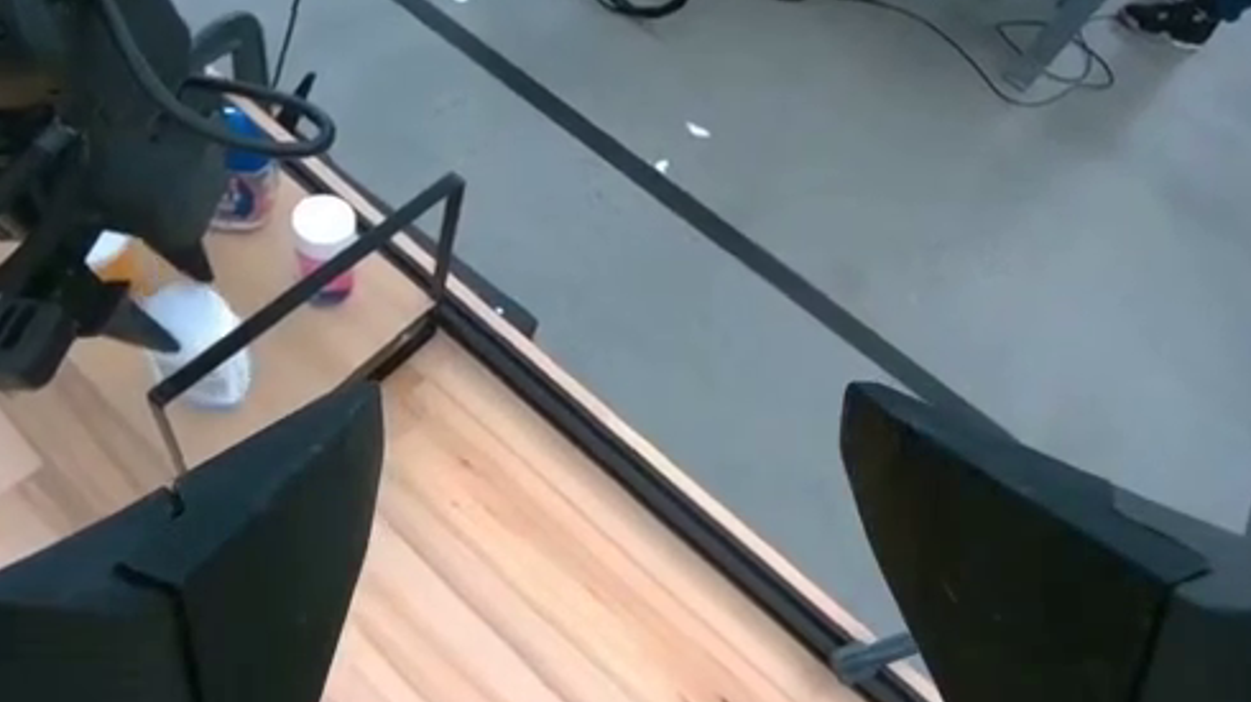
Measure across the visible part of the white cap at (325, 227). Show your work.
Actual size: about 3.8 cm
Endpoints: (292, 227), (356, 227)
Apparent size = 356 - 292 = 64 px
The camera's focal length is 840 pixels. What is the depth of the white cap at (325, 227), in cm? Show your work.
Distance from the camera = focal length * actual size / apparent size = 840 * 3.8 / 64 = 49.9 cm
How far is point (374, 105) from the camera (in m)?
1.936
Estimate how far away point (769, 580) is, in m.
0.556
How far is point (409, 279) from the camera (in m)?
0.596
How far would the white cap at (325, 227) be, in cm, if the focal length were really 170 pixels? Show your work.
Distance from the camera = focal length * actual size / apparent size = 170 * 3.8 / 64 = 10.1 cm
